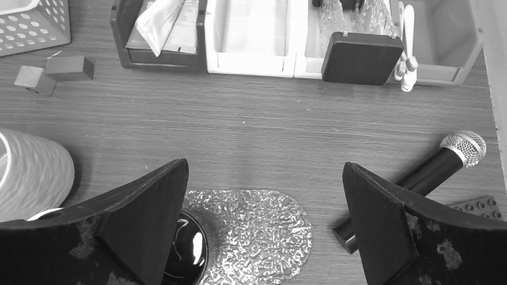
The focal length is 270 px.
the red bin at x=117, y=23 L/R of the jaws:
left
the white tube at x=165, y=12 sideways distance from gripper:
14 cm left
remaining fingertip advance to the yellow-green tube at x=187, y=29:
27 cm
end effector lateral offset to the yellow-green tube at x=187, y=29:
11 cm left
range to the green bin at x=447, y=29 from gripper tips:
41 cm
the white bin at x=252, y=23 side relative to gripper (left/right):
left
